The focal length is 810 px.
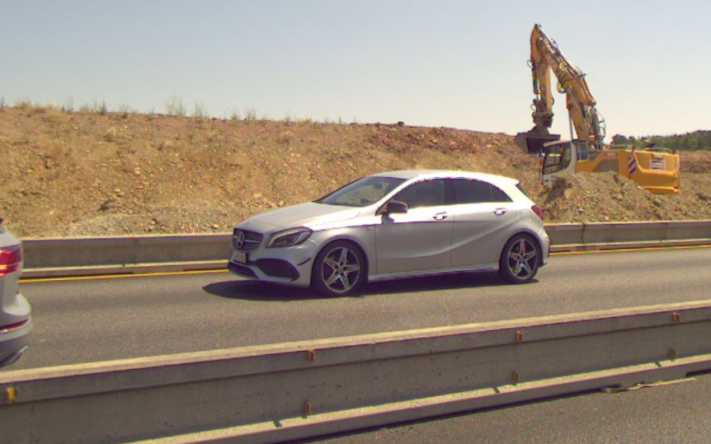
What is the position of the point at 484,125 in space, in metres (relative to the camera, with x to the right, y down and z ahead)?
(8.41, -6.02, 52.29)

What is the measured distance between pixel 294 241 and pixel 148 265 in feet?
16.1

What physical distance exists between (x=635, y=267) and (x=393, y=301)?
16.2 feet

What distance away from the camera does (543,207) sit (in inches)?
429

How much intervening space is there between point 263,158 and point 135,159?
6510 mm

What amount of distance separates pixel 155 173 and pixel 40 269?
33.7 meters

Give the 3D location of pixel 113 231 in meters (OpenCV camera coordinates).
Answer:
(-1.50, 0.05, 5.10)

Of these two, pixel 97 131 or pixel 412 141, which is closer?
pixel 97 131

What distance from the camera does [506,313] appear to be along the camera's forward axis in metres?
8.19

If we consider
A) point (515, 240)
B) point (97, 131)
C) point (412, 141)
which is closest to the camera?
point (515, 240)

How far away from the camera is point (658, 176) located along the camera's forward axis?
96.7 ft

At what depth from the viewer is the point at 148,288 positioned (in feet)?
17.0

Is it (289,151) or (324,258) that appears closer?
(324,258)

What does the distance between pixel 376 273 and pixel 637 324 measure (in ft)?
13.9

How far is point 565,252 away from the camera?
1103 cm

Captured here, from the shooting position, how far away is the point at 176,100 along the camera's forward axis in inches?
1692

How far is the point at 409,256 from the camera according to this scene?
32.2 ft

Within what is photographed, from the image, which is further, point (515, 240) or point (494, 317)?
point (515, 240)

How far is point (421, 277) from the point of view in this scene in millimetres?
10500

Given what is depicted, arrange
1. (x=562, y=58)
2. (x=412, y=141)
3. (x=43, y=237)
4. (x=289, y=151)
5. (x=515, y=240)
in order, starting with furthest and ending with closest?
(x=412, y=141), (x=289, y=151), (x=562, y=58), (x=515, y=240), (x=43, y=237)

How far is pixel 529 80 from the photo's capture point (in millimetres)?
34928

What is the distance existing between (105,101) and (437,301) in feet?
117

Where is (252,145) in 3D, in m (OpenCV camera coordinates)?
(-5.32, -3.86, 42.33)
